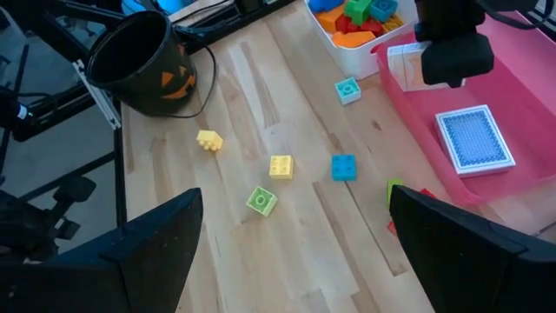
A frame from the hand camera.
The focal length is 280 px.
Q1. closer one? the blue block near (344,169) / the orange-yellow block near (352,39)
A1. The blue block

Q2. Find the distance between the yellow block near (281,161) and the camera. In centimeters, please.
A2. 43 cm

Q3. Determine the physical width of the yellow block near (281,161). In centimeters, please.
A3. 3 cm

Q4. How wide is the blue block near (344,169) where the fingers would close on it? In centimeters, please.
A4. 3 cm

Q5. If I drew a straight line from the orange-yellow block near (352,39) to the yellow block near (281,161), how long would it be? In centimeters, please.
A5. 25 cm

